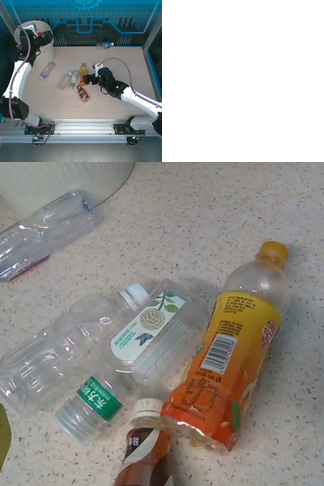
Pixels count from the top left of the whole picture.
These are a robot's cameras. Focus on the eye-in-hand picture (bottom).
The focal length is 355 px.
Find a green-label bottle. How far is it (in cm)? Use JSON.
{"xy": [99, 397], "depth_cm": 29.7}
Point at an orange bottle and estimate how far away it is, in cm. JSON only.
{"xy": [235, 353], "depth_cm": 28.0}
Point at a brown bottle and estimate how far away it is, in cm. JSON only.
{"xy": [145, 466], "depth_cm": 26.1}
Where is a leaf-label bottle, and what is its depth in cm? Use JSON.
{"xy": [153, 331], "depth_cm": 31.0}
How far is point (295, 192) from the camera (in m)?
0.454
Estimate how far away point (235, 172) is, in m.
0.501
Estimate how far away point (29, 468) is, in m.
0.320
